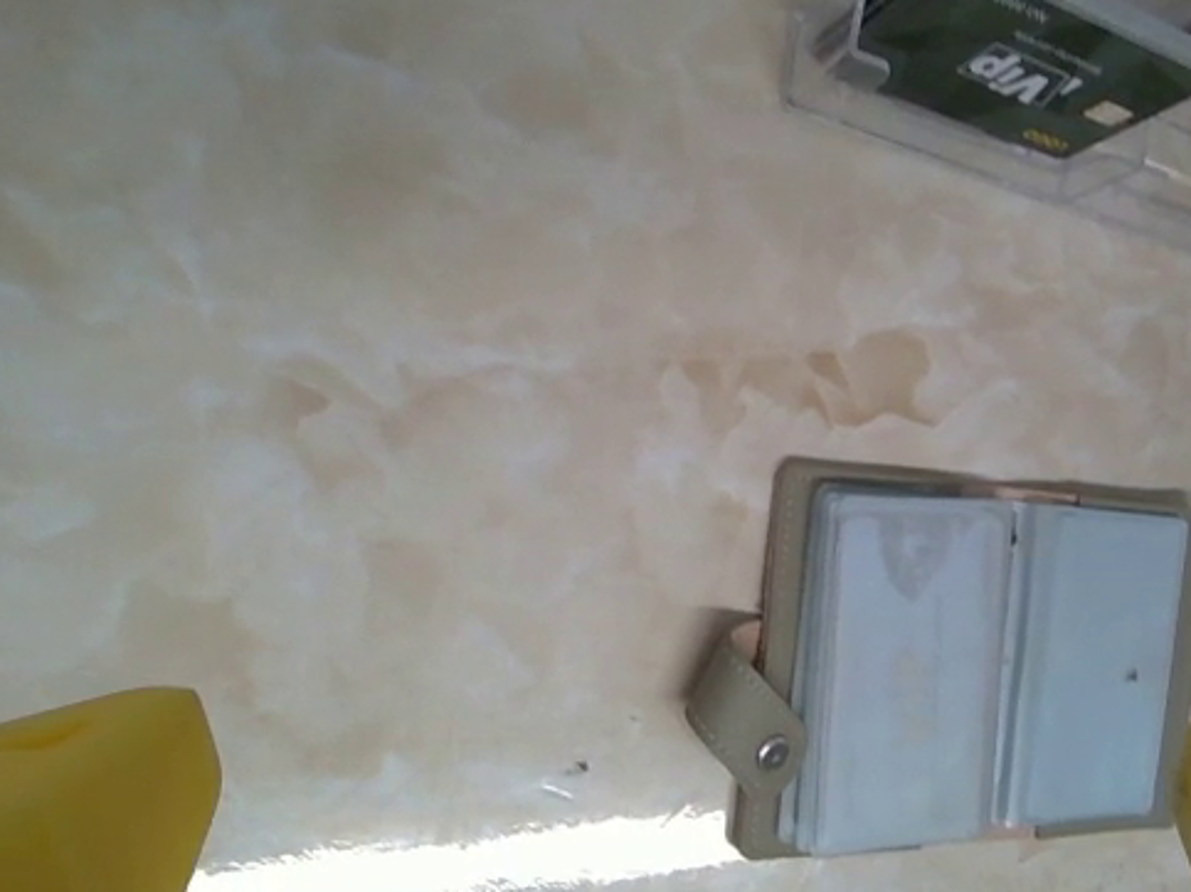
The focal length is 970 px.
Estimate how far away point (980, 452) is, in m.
0.285
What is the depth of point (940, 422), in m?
0.279
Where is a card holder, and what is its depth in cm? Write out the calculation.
Location: (1081, 693)
Endpoints: (928, 841), (963, 477)
Apparent size = √((963 - 928)² + (841 - 477)²) = 366 px
True size ≈ 10.2 cm
Distance = focal length · true size / apparent size = 970 · 10.2 / 366 = 27.0 cm
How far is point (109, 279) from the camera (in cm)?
19.4
